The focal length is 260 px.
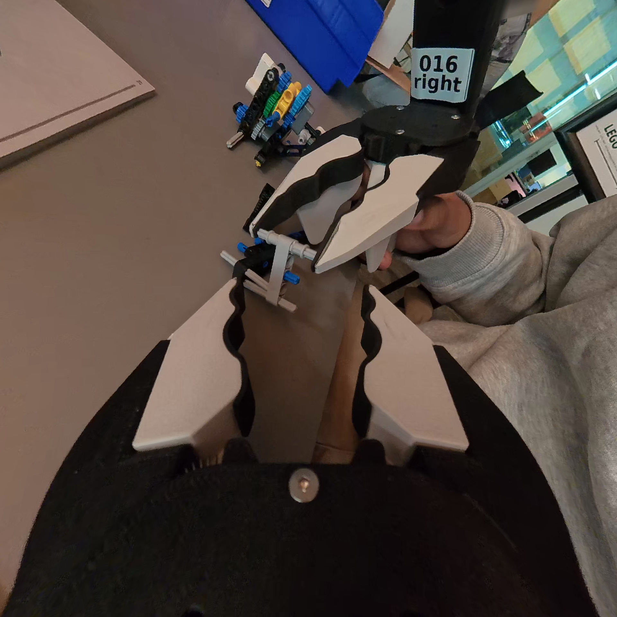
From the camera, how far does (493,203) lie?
11.657 feet

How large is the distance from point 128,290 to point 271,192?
13.0cm

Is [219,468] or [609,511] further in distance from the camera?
[609,511]

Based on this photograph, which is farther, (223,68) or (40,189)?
(223,68)

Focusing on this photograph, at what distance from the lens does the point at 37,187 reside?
0.12 m

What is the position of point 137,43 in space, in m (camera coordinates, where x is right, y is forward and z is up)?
(-0.122, 0.184, 0.189)

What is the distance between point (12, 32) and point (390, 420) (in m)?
0.25

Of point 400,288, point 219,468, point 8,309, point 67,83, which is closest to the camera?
point 219,468

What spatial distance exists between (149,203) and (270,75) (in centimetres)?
12.6

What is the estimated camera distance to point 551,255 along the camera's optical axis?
0.28 metres

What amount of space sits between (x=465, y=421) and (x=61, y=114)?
217 millimetres

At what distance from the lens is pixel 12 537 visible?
0.08 m

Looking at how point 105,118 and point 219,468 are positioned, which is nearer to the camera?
point 219,468

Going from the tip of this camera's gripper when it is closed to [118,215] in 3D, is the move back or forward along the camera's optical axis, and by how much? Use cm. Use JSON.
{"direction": "back", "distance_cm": 2.0}

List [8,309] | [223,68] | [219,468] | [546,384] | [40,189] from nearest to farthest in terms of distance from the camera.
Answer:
1. [219,468]
2. [8,309]
3. [40,189]
4. [546,384]
5. [223,68]

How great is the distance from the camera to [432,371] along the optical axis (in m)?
0.08

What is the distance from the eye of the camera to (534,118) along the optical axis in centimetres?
381.2

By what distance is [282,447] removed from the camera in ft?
0.46

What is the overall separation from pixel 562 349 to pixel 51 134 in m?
0.34

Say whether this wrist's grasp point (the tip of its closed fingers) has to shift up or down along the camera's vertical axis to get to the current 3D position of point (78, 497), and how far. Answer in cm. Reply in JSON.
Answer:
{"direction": "down", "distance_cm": 5.2}

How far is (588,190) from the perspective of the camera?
1.698ft

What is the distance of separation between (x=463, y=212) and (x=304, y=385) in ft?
0.63

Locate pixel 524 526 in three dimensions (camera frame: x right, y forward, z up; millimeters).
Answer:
(40, 48, -41)

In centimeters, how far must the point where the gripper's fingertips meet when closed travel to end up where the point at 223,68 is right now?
23.8

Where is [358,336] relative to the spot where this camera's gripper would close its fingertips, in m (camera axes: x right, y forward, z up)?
(0.043, 0.070, -0.039)

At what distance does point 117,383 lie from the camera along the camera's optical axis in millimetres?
107

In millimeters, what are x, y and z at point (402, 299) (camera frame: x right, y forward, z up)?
(119, 327, 11)
